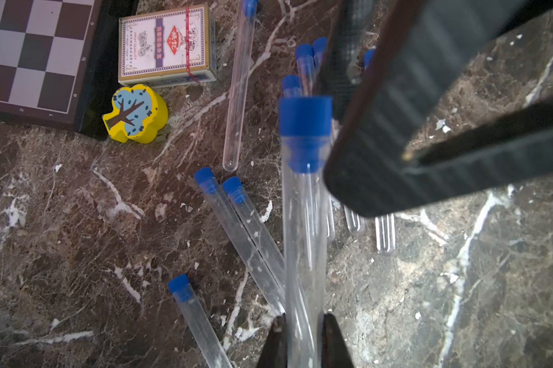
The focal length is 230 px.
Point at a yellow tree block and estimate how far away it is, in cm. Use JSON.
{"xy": [135, 113], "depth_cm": 21.3}
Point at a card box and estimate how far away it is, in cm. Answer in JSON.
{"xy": [165, 45], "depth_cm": 21.0}
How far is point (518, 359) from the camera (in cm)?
17.6
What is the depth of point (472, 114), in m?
0.193
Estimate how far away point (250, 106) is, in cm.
21.7
